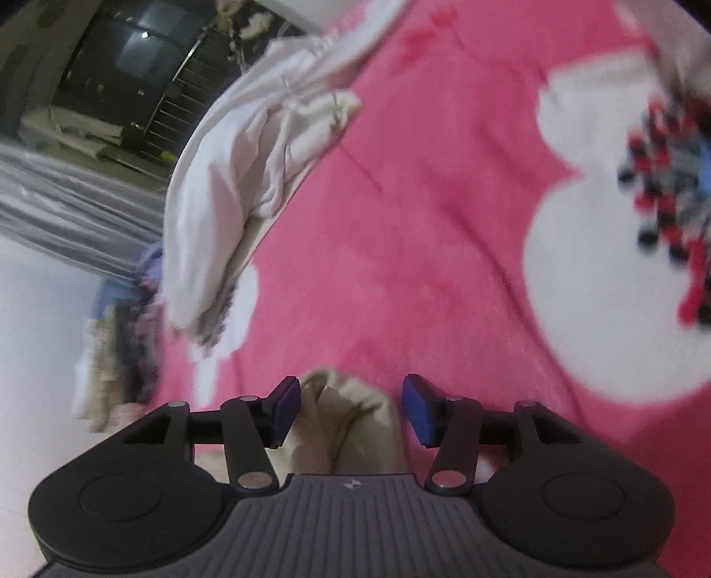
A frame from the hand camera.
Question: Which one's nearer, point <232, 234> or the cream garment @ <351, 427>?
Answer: The cream garment @ <351, 427>.

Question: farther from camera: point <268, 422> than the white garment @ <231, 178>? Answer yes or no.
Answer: No.

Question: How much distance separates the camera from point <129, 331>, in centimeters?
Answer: 61.4 centimeters.

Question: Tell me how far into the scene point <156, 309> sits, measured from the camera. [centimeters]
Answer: 72.3 centimeters.

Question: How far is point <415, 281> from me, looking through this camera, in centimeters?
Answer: 16.9 centimeters.

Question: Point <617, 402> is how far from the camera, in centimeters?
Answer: 8.2 centimeters.

